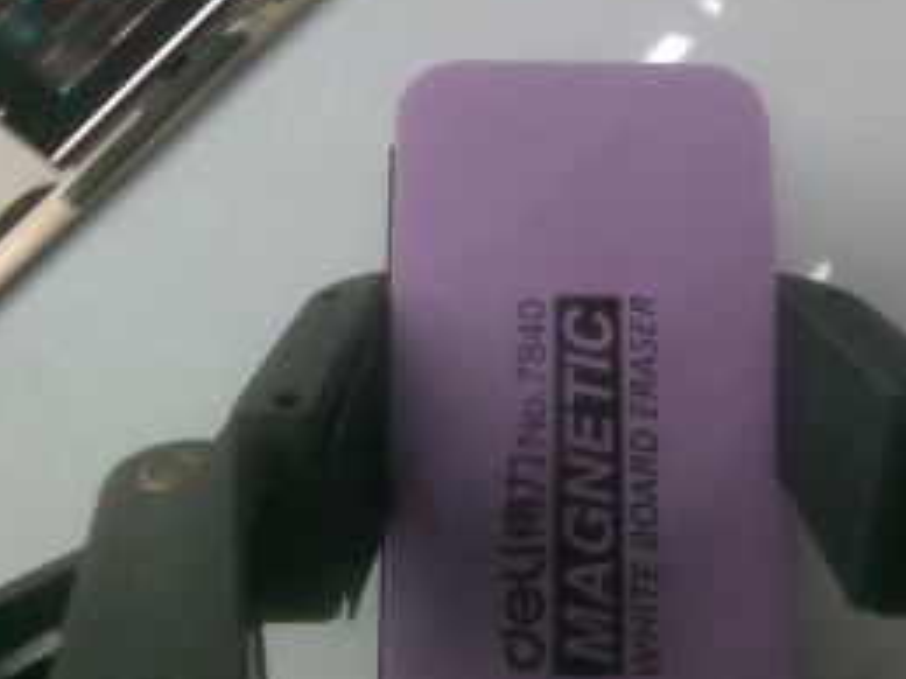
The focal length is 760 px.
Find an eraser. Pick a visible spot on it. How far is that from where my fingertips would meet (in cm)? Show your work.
Where the fingertips would meet: pixel (568, 334), depth ≈ 11.4 cm
Eraser: pixel (589, 533), depth ≈ 8.9 cm
Forward = object depth - fingertip depth = 8.9 - 11.4 = -2.5 cm
Right of the fingertips ≈ 0.0 cm
Down from the fingertips ≈ 2.2 cm
Straight-line distance = √(forward² + right² + down²) = √((-2.5)² + 0.0² + 2.2²) = 3.3 cm
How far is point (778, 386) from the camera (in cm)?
9.0
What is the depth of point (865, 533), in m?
0.073
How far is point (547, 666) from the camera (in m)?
0.089
